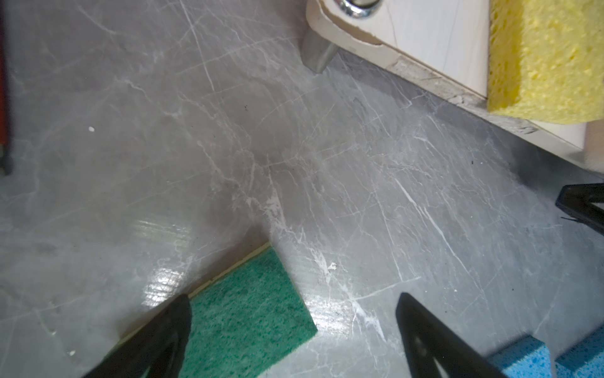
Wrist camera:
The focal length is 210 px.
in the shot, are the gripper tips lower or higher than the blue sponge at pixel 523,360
In the shot, the gripper tips appear higher than the blue sponge at pixel 523,360.
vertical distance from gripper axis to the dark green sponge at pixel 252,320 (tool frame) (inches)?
Jog 2.0 inches down.
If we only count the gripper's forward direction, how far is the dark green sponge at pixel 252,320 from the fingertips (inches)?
1.0 inches forward.
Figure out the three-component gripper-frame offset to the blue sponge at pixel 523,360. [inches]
9.1 inches right, 6.2 inches down and 2.1 inches forward in the gripper frame.
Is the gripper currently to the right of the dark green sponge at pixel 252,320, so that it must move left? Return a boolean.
True
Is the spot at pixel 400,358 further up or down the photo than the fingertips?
In the photo, the spot at pixel 400,358 appears further down.
